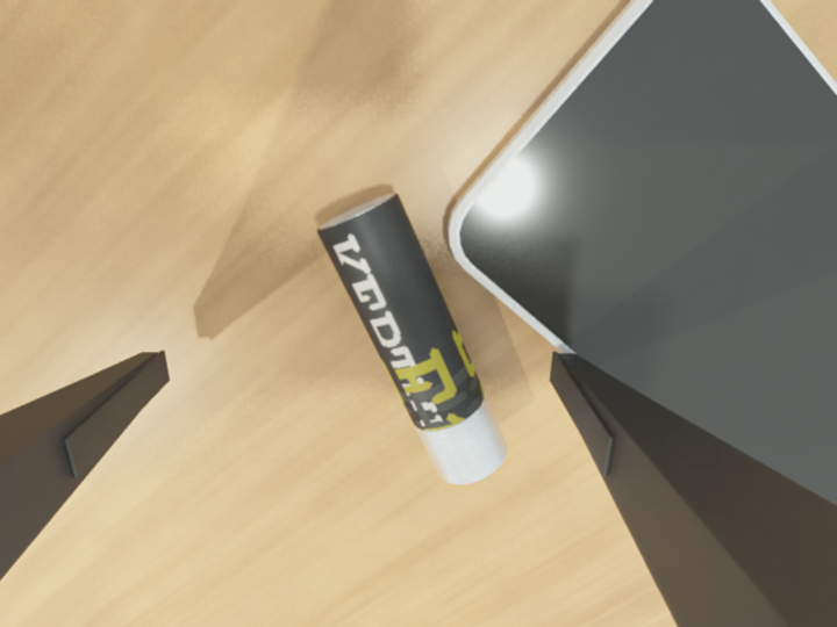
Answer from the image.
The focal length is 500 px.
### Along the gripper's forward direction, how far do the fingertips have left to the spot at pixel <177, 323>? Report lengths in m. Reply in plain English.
Along where the gripper points, the separation between its tips and the spot at pixel <177, 323> is 0.010 meters.

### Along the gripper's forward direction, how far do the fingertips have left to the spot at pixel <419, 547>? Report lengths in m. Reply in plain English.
Along where the gripper points, the separation between its tips and the spot at pixel <419, 547> is 0.009 meters.

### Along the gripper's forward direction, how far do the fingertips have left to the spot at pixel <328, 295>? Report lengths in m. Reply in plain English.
Along where the gripper points, the separation between its tips and the spot at pixel <328, 295> is 0.009 meters.

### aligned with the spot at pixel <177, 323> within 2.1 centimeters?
No

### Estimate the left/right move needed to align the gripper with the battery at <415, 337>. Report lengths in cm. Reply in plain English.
Relative to the jaws, the side-to-side position of the battery at <415, 337> is 1.2 centimeters right.

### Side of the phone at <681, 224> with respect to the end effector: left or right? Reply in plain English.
To center on the phone at <681, 224>, the arm must translate right.

